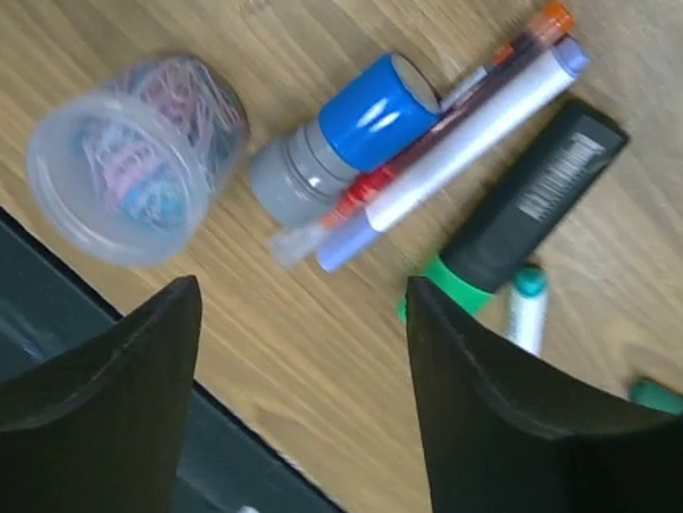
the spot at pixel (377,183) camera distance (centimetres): 22.3
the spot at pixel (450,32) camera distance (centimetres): 19.6
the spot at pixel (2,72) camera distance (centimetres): 24.3
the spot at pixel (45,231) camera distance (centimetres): 28.9
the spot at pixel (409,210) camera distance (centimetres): 22.8
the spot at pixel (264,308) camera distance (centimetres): 28.5
